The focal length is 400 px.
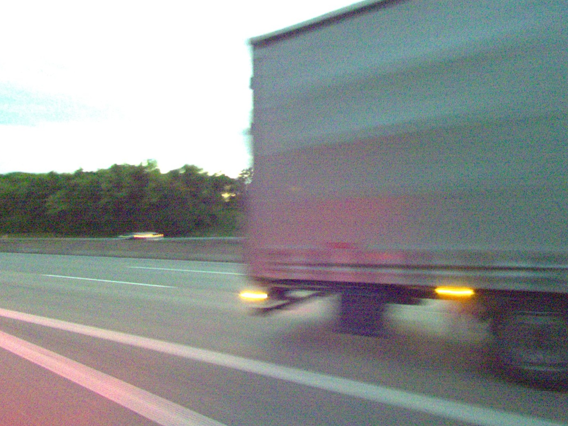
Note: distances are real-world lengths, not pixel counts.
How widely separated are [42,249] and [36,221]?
5841 cm

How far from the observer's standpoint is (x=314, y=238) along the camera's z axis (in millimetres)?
4722

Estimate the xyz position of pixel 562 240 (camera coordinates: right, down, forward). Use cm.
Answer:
(238, 23, 354)

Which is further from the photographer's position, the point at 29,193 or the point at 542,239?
the point at 29,193

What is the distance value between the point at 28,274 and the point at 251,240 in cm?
1183

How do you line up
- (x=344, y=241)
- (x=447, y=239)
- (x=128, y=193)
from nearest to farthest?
(x=447, y=239) < (x=344, y=241) < (x=128, y=193)

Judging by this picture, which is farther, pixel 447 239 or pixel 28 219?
pixel 28 219

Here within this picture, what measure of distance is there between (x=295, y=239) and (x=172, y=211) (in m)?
66.4

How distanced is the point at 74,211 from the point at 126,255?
57.2 m

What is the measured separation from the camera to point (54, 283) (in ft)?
35.5

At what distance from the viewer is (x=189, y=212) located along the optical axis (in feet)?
226

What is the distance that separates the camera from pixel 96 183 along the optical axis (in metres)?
72.3

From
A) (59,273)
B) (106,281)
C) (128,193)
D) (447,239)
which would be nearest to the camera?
(447,239)

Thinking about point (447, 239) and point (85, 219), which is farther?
point (85, 219)

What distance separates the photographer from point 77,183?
7519 centimetres

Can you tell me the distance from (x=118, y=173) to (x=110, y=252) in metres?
53.1

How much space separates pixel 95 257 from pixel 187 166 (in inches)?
2014

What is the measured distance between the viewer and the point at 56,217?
71541 millimetres

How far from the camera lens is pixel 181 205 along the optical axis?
6902 centimetres

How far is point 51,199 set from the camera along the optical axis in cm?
7258

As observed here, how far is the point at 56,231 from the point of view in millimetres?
73842

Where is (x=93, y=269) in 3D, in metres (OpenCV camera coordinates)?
(-7.58, 2.17, 15.32)

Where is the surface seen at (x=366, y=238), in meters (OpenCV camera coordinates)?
(0.89, 0.27, 4.38)
